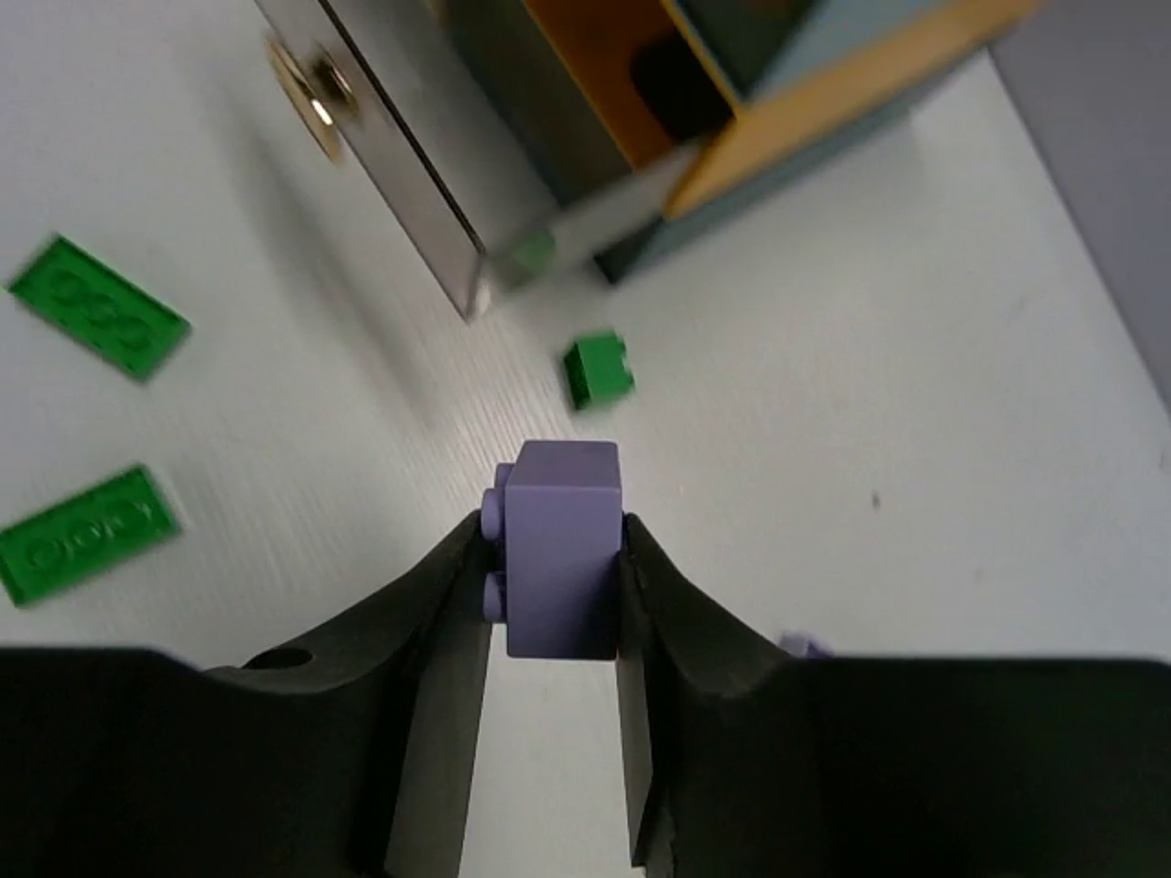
Operator: Please, the length of the green lego near (96,306) (cm)? Digits only.
Robot: 6.8
Operator: I need the width of the green lego near (96,306). Report lengths in cm. Digits only.
Robot: 3.2
Operator: Give the depth of the green lego near (96,306) relative to the camera. Report lengths in cm. Digits only.
Robot: 30.4
